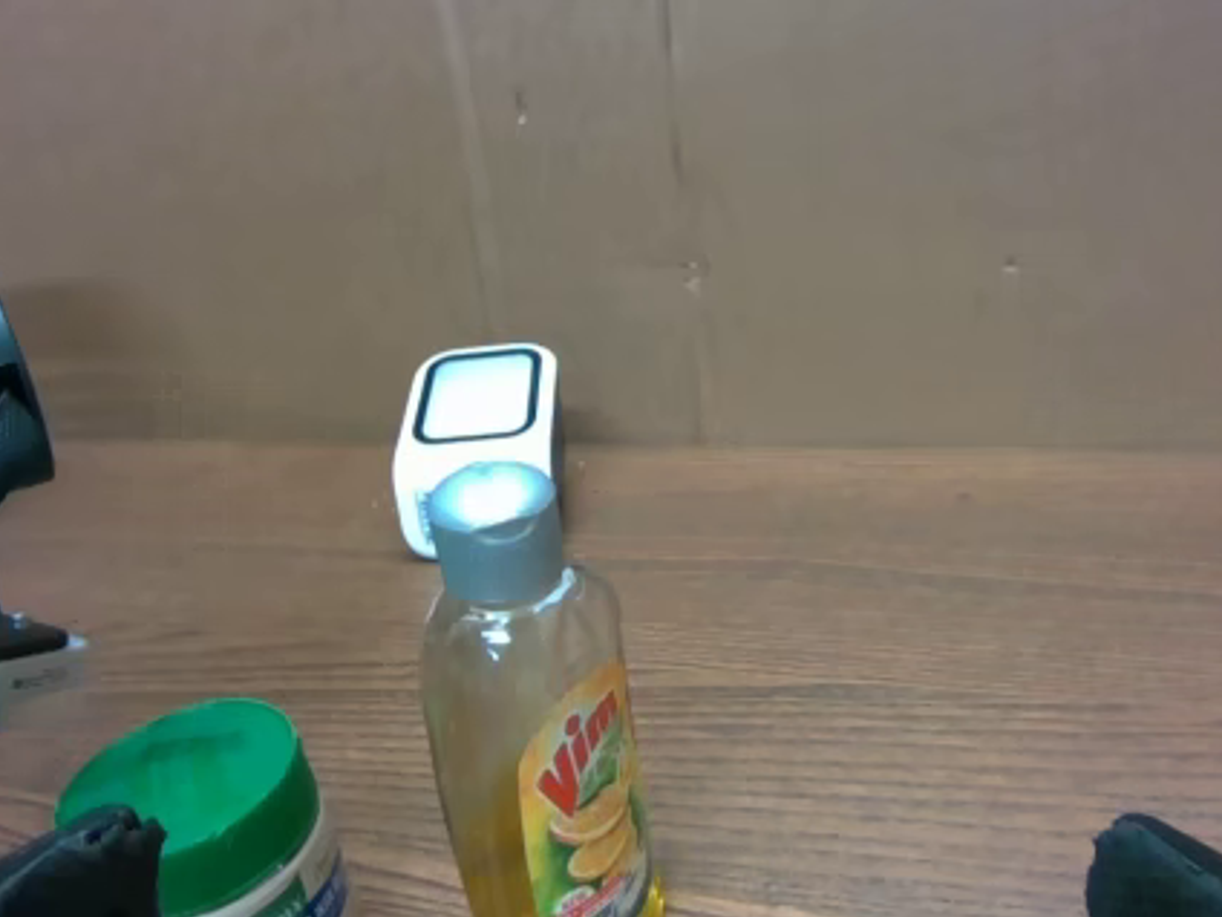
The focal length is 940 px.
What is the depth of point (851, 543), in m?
0.505
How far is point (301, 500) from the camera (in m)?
0.637
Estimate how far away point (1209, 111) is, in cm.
47.9
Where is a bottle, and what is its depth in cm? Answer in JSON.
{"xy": [528, 722], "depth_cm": 22.4}
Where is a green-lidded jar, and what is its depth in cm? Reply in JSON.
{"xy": [208, 774], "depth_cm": 25.3}
